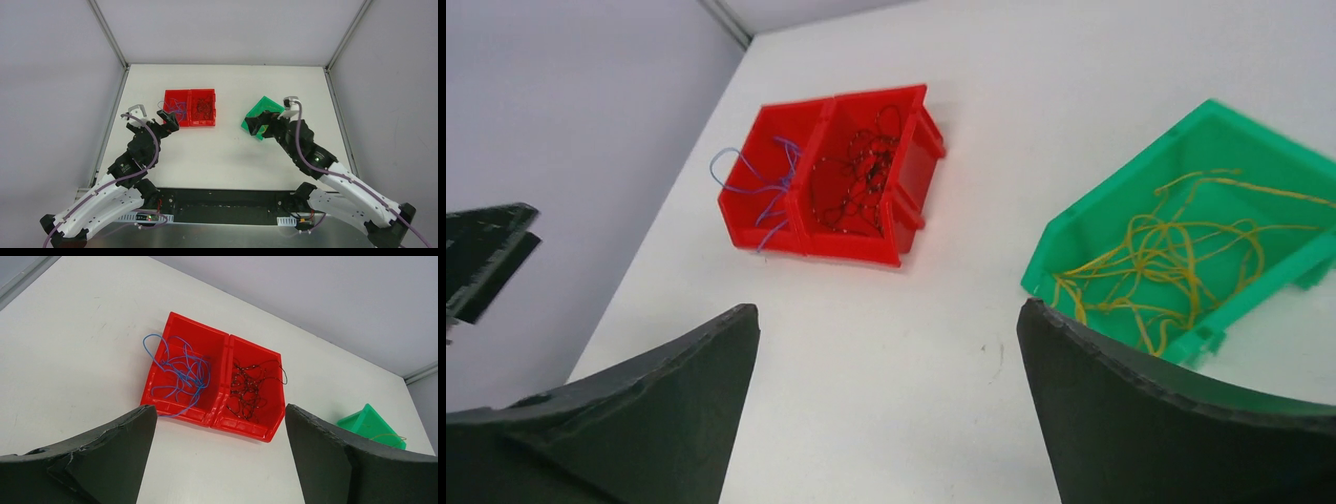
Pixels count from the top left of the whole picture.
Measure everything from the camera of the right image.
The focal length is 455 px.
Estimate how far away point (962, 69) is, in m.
0.557
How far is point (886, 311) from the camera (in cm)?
45.3
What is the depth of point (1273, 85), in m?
0.374
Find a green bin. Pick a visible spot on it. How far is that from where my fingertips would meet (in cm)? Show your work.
Where the fingertips would meet: pixel (887, 310), depth ≈ 14.9 cm
Green bin: pixel (1118, 199), depth ≈ 32.7 cm
Forward = object depth − fingertip depth = 32.7 − 14.9 = 17.8 cm
Right of the fingertips ≈ 16.6 cm
Down from the fingertips ≈ -5.8 cm
Straight-line distance = √(forward² + right² + down²) = √(17.8² + 16.6² + (-5.8)²) = 25.0 cm
